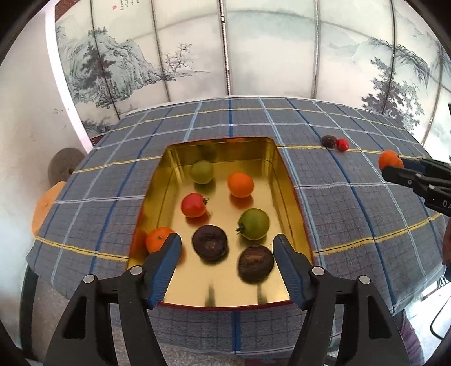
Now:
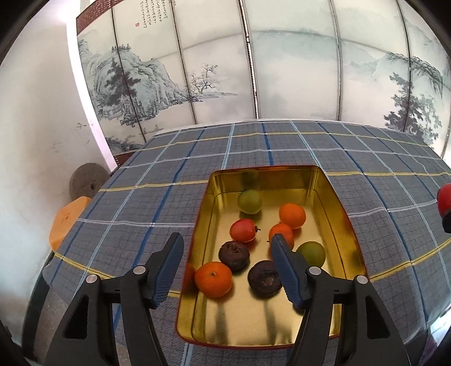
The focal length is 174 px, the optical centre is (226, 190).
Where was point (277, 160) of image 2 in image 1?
[236, 133]
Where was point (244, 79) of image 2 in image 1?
[217, 57]
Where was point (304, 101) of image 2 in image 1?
[277, 79]
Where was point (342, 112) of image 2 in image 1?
[317, 91]
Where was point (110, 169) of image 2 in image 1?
[87, 152]
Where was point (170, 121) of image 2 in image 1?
[144, 101]
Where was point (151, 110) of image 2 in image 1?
[126, 90]
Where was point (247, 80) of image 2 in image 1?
[220, 58]
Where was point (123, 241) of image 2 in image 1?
[92, 216]
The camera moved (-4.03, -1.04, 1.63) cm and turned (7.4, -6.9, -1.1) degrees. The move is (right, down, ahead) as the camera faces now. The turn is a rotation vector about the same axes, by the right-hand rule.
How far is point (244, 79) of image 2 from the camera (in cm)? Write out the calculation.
Same point in image 1: (217, 57)
Lens distortion: too large to triangulate
Estimated depth ≈ 79.6 cm
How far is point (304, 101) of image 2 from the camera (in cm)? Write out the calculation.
Same point in image 1: (277, 79)
Lens distortion: too large to triangulate
Estimated depth ≈ 79.0 cm
